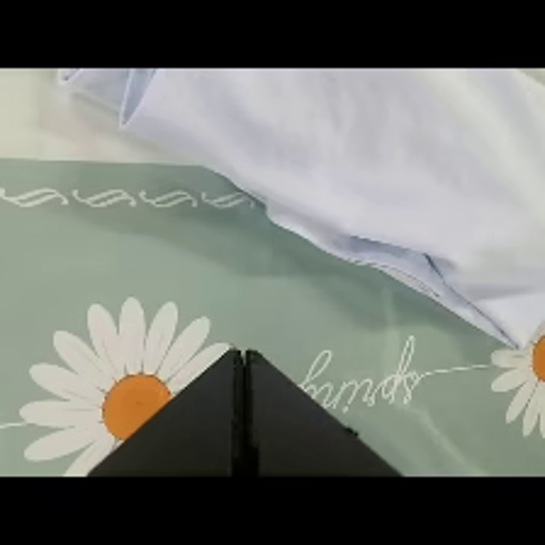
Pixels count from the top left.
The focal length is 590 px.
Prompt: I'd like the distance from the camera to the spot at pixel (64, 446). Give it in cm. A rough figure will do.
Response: Somewhere near 30 centimeters.

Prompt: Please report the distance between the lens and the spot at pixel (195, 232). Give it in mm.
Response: 326 millimeters from the camera.

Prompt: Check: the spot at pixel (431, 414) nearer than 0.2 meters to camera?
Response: nope

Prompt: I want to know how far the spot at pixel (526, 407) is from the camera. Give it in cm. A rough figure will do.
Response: About 43 centimeters from the camera.

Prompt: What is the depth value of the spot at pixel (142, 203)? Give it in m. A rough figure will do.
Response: The spot at pixel (142, 203) sits about 0.31 meters away.

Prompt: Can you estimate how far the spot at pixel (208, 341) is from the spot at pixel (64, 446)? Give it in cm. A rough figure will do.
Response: 9 centimeters

